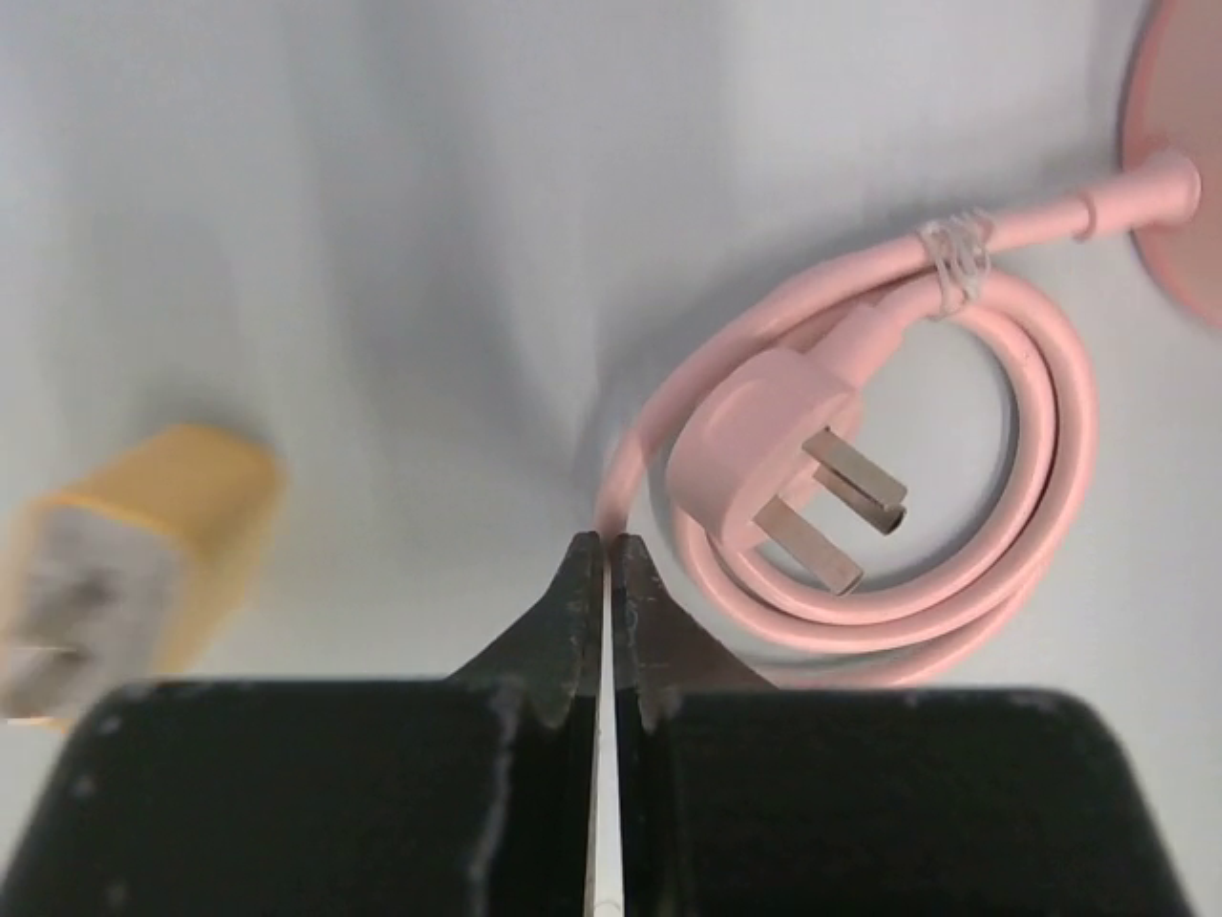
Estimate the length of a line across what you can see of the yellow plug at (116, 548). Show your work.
True span ≈ 3.6 cm
Edge pixels: (80, 481), (182, 669)
Span in the image = √((182 − 80)² + (669 − 481)²) = 214 px
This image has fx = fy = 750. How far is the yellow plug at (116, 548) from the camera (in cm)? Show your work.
Depth = focal length × true span / span in the image = 750 × 3.6 / 214 = 12.6 cm
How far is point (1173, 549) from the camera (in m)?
0.179
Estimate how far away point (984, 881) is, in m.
0.029
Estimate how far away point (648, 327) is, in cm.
15.1
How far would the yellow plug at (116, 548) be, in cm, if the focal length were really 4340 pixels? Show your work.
Depth = focal length × true span / span in the image = 4340 × 3.6 / 214 = 73.0 cm
